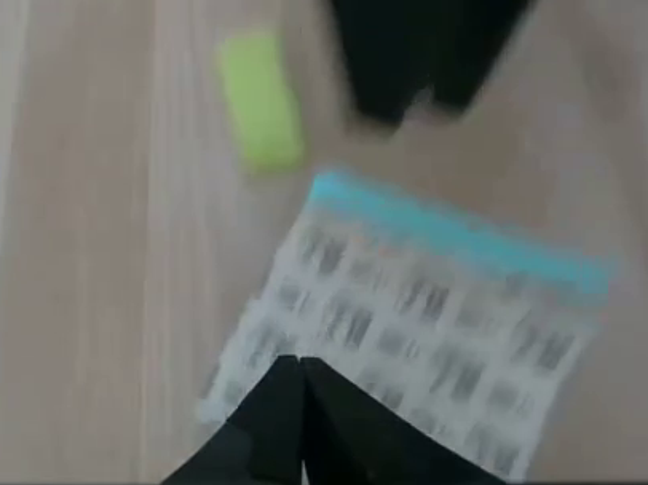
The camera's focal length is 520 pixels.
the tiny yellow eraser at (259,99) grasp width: 1in
